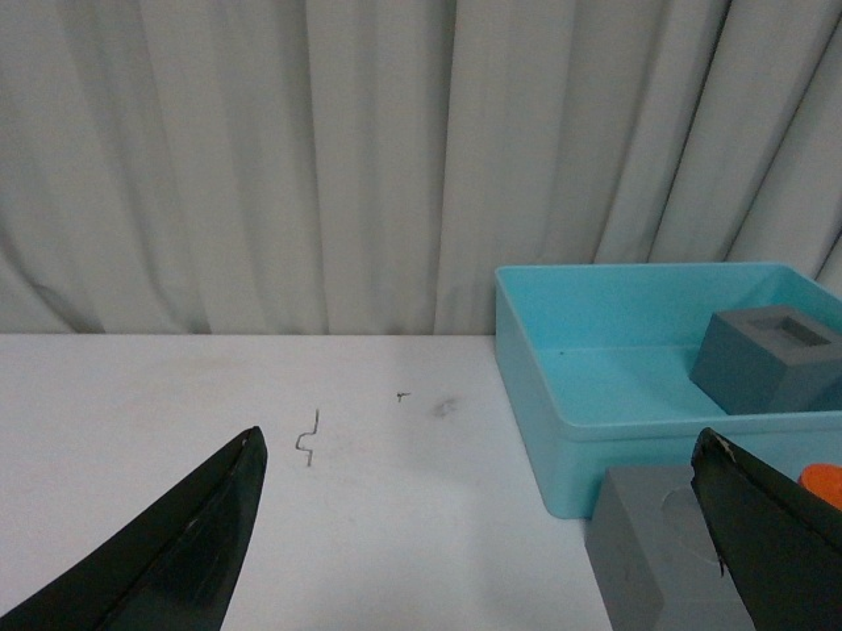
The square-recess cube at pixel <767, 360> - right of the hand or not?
Yes
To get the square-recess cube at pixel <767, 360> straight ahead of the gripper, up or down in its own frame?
Down
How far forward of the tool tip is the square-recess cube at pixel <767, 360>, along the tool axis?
28.9cm
